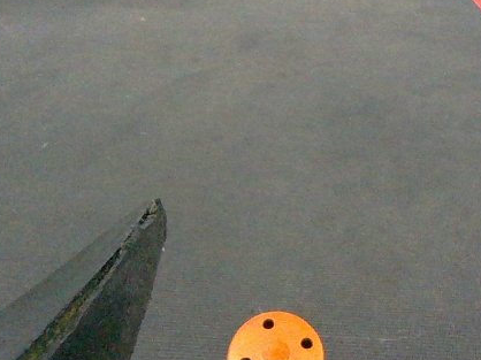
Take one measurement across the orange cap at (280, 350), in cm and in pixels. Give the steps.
Actual size ≈ 4.6 cm
Opposite edges: (228, 350), (323, 350)
Size in pixels = 323 - 228 = 95 px
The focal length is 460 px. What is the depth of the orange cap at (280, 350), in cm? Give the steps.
Depth = focal length · actual size / size in pixels = 460 · 4.6 / 95 = 22.3 cm
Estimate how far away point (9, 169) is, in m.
0.461
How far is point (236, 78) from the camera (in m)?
0.651
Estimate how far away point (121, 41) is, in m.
0.766
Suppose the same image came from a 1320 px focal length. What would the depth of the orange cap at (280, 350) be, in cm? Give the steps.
Depth = focal length · actual size / size in pixels = 1320 · 4.6 / 95 = 63.9 cm
